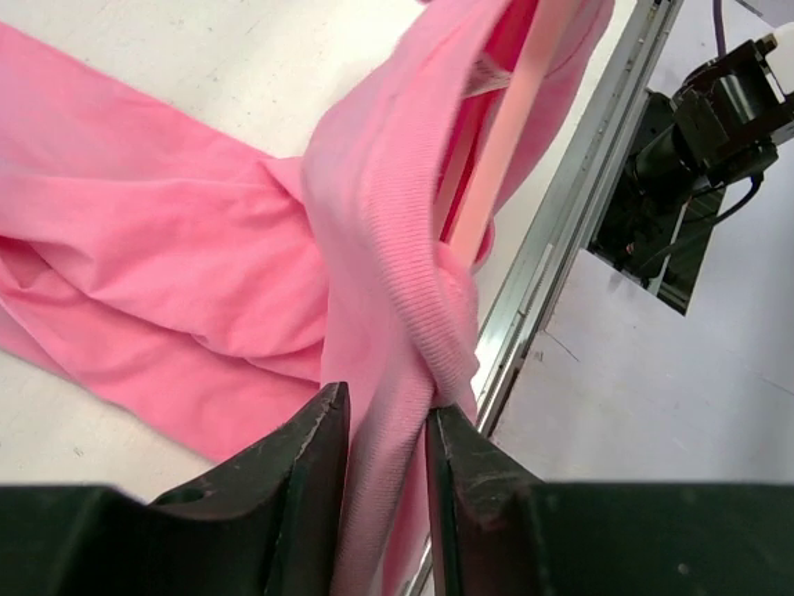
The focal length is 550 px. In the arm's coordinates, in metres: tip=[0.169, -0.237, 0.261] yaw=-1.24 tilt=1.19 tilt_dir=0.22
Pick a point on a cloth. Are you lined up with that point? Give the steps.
Cloth: at (199, 277)
Spot straight below the gripper: (386, 398)
Gap right in the picture ~ -0.081 m
Gap up in the picture ~ 0.116 m
Picture right, in the arm's axes = (cos(yaw), sin(yaw)) = (cos(-1.24), sin(-1.24)) = (0.325, -0.946)
Picture up, in the arm's axes = (-sin(yaw), cos(yaw)) = (0.946, 0.325)
Move = gap right * picture right + gap up * picture up = -0.081 * (0.325, -0.946) + 0.116 * (0.946, 0.325) = (0.083, 0.114) m
Target = tip + move = (0.169, -0.237) + (0.083, 0.114) = (0.252, -0.123) m
Length of the move = sqrt(0.083**2 + 0.114**2) = 0.141 m
Lined up (within 0.02 m)? 0.141 >= 0.02, so no
